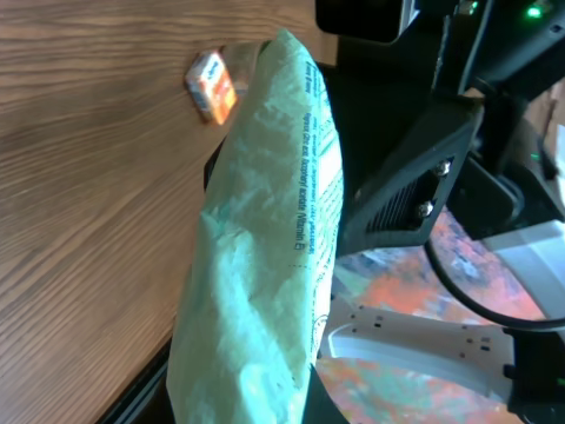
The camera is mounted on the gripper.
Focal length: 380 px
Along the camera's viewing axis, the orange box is 0.44 meters out.
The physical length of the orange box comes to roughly 0.08 meters.
